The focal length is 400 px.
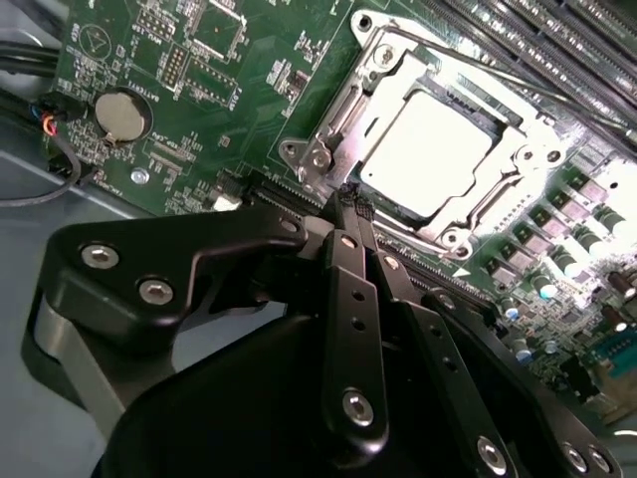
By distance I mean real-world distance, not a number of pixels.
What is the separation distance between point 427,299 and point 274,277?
0.047m

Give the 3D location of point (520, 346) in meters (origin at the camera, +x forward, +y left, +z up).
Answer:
(0.211, -0.109, -0.059)

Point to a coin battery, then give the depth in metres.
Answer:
(121, 114), 0.158 metres

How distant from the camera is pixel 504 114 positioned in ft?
0.505

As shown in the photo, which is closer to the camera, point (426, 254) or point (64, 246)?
point (64, 246)

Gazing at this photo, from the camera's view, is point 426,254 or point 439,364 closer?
point 439,364

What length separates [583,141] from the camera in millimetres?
158

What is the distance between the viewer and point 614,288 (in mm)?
194

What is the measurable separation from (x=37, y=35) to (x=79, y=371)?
163 mm

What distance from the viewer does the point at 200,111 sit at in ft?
0.530

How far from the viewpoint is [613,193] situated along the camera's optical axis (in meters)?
0.169

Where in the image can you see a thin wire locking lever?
[479, 68]

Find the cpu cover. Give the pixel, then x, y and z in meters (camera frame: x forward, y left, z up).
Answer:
(523, 150), at (0.155, -0.081, 0.034)

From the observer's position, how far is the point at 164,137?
16.8 cm

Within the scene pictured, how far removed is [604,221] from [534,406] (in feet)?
0.418

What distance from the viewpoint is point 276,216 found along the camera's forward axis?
113 mm

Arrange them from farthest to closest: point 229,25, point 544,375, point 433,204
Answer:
point 544,375
point 433,204
point 229,25

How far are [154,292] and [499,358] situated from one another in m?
0.083

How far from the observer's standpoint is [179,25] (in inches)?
5.73

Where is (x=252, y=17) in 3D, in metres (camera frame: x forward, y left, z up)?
(0.143, 0.024, 0.080)
